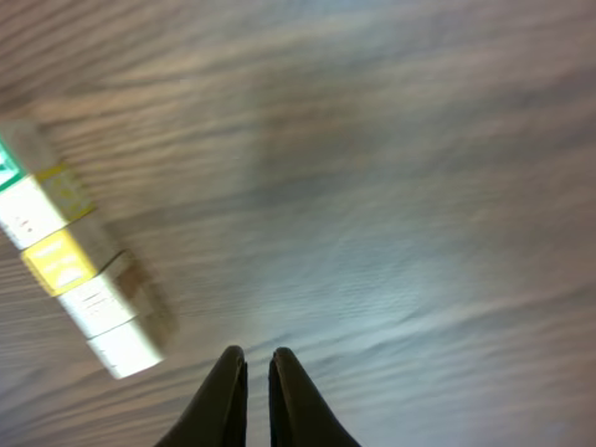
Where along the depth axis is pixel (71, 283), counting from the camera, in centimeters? It's roughly 20.1 cm from the lens.
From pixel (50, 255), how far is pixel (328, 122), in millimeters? About 157 mm, straight-line.
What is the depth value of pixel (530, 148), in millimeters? Somewhere near 200 mm.
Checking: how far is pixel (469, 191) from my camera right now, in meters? Depth: 0.209 m.
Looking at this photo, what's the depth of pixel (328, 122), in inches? Close to 7.8 in.
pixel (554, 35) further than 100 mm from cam yep
